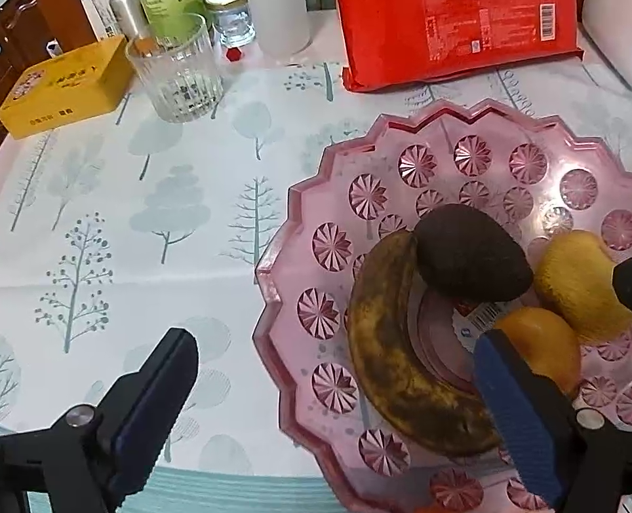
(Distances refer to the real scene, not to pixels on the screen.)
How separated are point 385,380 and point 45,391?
0.857 feet

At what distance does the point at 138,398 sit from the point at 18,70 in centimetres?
162.5

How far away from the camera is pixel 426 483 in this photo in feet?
0.552

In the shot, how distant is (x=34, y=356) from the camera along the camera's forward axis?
0.886 feet

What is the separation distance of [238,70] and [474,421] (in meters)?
0.404

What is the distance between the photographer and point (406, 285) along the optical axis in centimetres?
21.9

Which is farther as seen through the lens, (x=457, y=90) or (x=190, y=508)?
(x=457, y=90)

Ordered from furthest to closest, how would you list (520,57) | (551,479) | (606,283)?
(520,57) > (606,283) > (551,479)

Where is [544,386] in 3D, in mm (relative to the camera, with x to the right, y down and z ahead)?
(56, 33, 85)

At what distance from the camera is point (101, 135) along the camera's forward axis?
15.15 inches

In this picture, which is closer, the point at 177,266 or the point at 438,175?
the point at 438,175

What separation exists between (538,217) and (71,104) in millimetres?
486

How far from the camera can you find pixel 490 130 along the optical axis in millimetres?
256

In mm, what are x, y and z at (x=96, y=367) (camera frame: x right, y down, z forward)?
(-164, 86, 262)

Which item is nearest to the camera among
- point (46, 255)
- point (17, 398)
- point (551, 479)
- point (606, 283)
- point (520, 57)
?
point (551, 479)

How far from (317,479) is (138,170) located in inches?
11.96

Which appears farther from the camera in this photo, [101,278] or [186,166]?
[186,166]

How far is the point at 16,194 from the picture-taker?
1.185ft

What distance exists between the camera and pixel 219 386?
0.823 feet

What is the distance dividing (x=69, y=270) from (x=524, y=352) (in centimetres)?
34.4

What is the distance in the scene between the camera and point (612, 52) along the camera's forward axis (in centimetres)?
34.1

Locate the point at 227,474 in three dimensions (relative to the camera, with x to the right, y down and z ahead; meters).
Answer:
(-0.056, 0.137, 0.223)

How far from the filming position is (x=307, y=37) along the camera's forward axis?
0.408m
